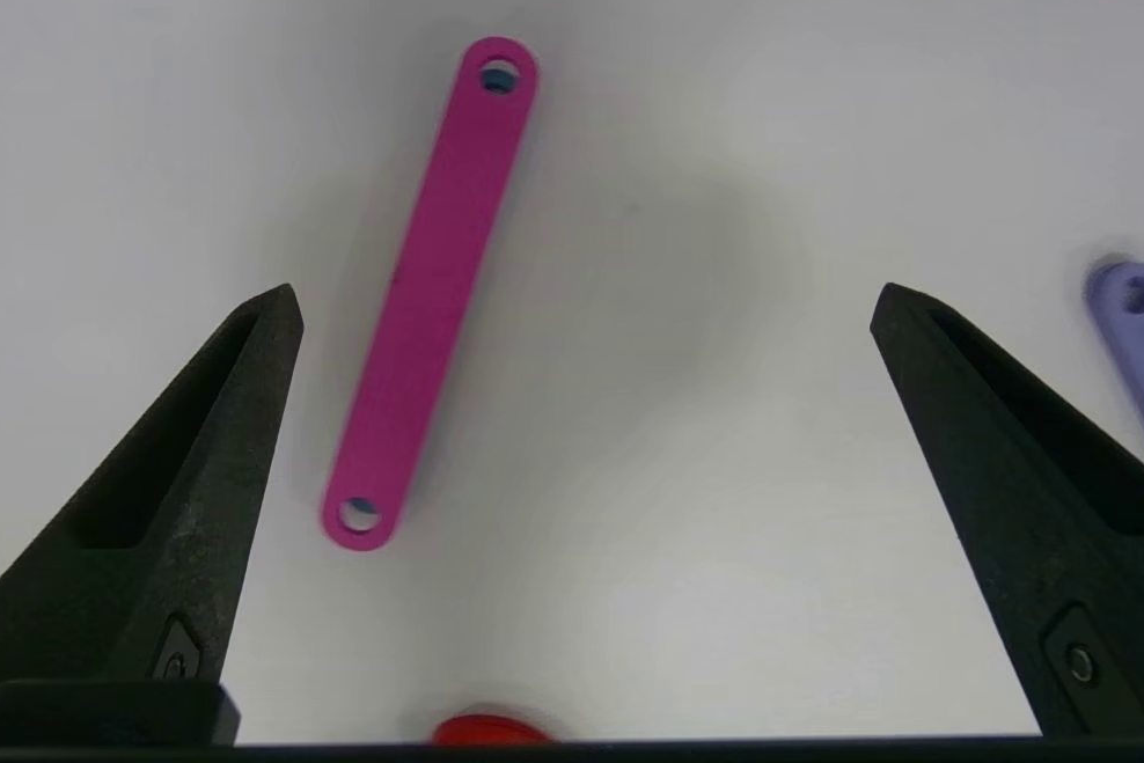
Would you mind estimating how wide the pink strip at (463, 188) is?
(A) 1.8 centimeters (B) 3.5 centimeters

A

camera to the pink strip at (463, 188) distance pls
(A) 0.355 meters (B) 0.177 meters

B

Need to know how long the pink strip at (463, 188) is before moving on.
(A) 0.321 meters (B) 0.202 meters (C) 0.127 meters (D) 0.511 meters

C

